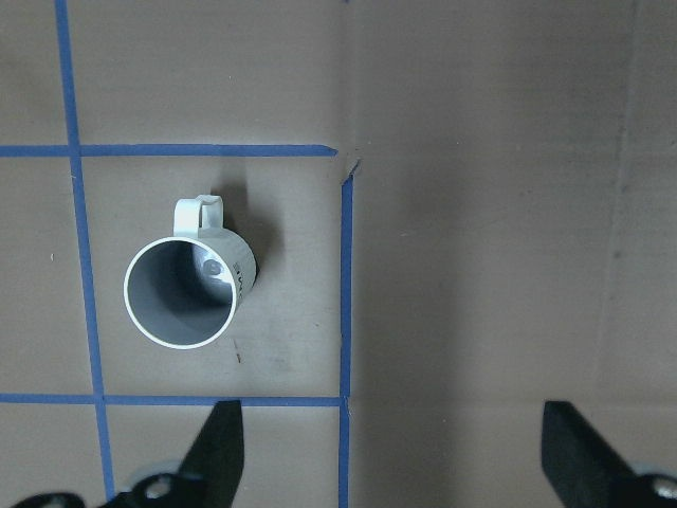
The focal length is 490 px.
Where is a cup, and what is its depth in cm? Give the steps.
Position in the image: (188, 280)
Edge pixels: (146, 335), (229, 230)
Span in pixels = √((229 − 146)² + (335 − 230)²) = 134 px
Real span ≈ 11.2 cm
Depth = focal length × real span ÷ span in pixels = 490 × 11.2 ÷ 134 = 41.0 cm
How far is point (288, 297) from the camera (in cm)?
45.5
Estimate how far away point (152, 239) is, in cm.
44.7
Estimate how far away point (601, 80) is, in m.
0.42
